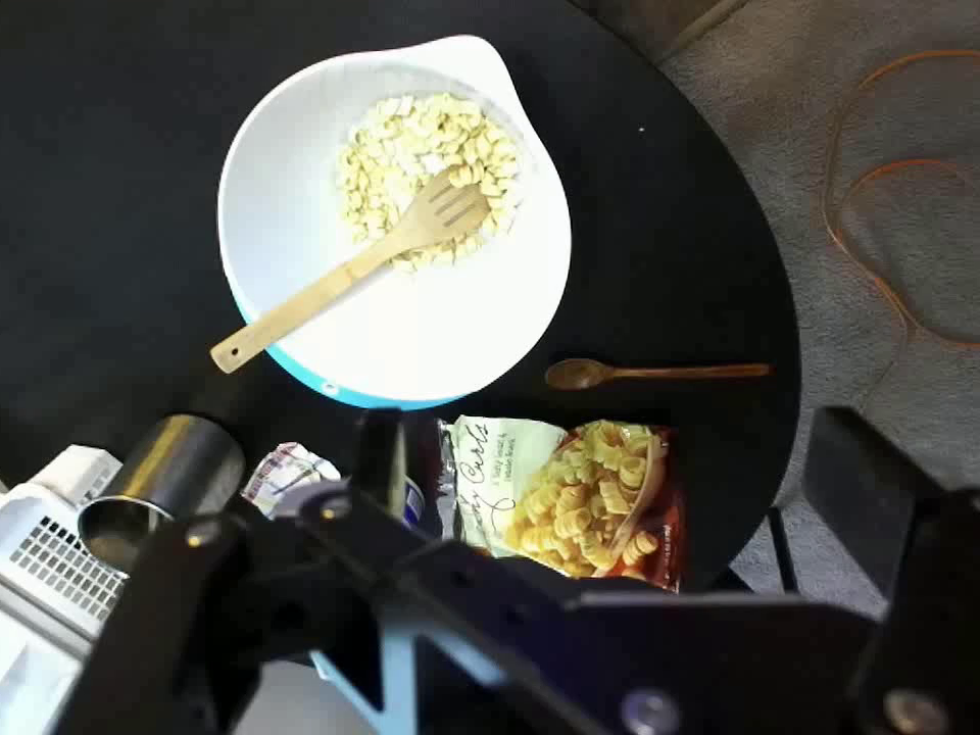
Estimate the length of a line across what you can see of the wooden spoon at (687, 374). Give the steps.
Real size ≈ 23.6 cm
Opposite edges: (545, 374), (771, 374)
Apparent size = 771 − 545 = 226 px
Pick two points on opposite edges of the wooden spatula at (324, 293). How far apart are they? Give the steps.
Real size ≈ 28.4 cm
Opposite edges: (218, 366), (480, 186)
Apparent size = √((480 − 218)² + (366 − 186)²) = 318 px
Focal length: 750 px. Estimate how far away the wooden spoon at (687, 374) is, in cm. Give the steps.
Depth = focal length × real size ÷ apparent size = 750 × 23.6 ÷ 226 = 78.3 cm
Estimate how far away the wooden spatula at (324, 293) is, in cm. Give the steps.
Depth = focal length × real size ÷ apparent size = 750 × 28.4 ÷ 318 = 67.0 cm
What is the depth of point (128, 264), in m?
0.830
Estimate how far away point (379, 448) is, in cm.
13.8
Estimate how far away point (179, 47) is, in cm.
68.7
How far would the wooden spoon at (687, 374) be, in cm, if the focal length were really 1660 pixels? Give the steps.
Depth = focal length × real size ÷ apparent size = 1660 × 23.6 ÷ 226 = 173.3 cm
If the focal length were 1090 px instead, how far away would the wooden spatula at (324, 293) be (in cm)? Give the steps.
Depth = focal length × real size ÷ apparent size = 1090 × 28.4 ÷ 318 = 97.3 cm
